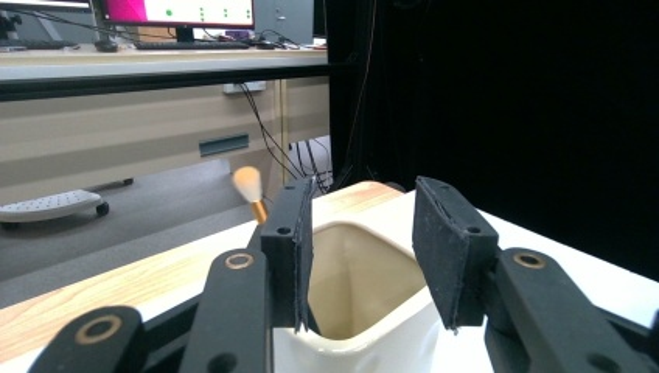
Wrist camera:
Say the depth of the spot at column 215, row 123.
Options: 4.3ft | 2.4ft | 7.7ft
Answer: 4.3ft
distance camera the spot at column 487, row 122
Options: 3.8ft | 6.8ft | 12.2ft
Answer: 3.8ft
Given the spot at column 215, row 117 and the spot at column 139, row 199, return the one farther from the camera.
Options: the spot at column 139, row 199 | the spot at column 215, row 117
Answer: the spot at column 139, row 199
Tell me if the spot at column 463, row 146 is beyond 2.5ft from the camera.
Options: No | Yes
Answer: Yes
